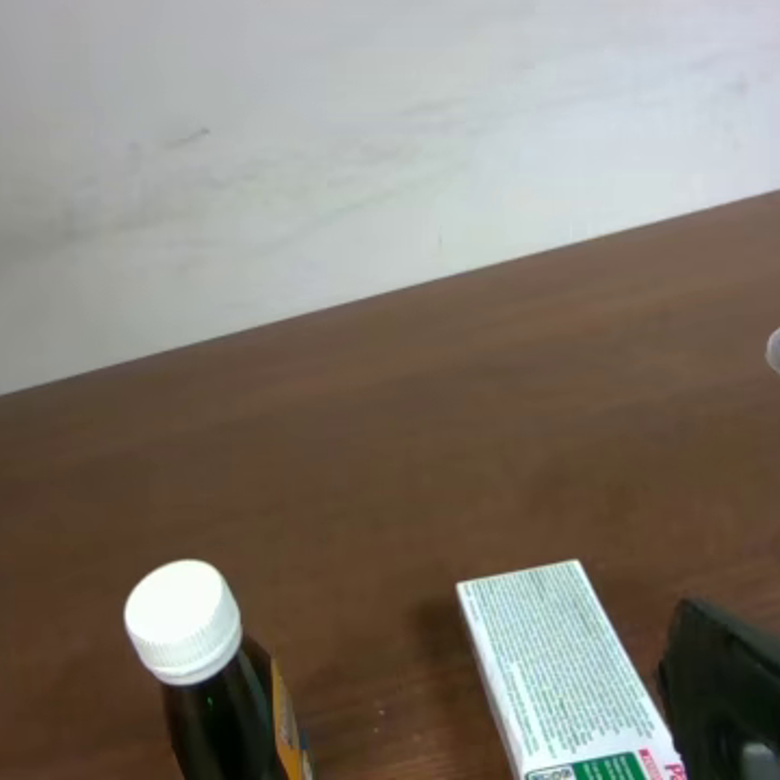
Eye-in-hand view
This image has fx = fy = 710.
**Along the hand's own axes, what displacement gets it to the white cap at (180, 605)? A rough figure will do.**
Left: 4 centimeters; down: 5 centimeters; forward: 6 centimeters.

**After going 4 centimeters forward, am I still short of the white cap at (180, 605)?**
Yep.

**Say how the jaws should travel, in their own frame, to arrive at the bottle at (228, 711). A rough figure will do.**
Left: 3 centimeters; down: 8 centimeters; forward: 6 centimeters.

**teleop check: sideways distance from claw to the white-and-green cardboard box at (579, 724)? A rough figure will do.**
Right: 8 centimeters.

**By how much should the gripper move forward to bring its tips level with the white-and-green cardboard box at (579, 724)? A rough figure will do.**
9 centimeters.

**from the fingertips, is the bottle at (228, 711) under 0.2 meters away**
Yep.

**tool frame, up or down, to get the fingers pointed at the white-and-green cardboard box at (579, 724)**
Down.

